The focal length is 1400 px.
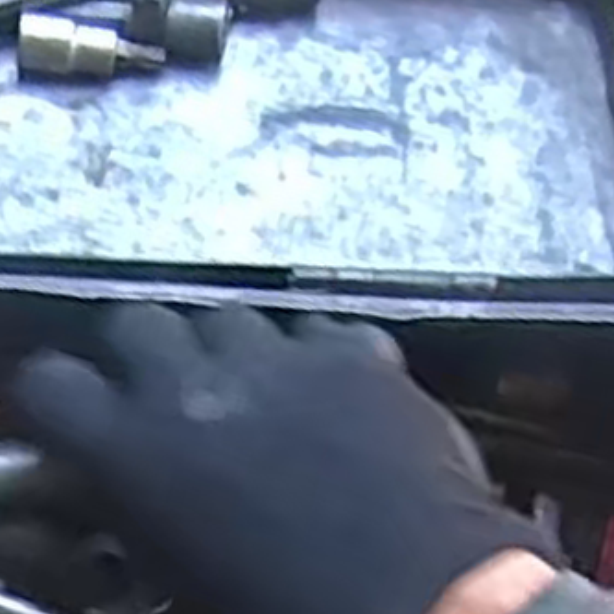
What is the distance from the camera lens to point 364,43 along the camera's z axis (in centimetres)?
54.7

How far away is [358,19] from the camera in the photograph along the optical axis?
55.5cm

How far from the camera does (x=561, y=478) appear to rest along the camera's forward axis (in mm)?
516

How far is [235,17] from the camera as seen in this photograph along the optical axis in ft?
1.793

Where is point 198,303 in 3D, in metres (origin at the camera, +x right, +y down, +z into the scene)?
(-0.034, -0.001, 0.434)

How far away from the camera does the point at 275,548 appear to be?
1.171 feet

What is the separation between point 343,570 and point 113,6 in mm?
263

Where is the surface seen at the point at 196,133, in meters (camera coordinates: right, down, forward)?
(-0.041, -0.064, 0.515)

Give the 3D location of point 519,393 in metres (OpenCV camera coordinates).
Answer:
(0.077, 0.032, 0.523)

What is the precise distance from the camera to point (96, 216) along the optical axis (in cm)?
48.7

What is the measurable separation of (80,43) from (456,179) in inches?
5.80

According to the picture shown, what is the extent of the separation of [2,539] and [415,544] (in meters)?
0.188

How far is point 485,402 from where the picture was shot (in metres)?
0.527

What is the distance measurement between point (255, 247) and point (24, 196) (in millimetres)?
84

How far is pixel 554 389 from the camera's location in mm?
517

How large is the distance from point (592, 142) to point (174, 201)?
0.159m

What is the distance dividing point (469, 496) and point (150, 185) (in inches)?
7.75

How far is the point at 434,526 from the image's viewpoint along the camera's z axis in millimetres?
347
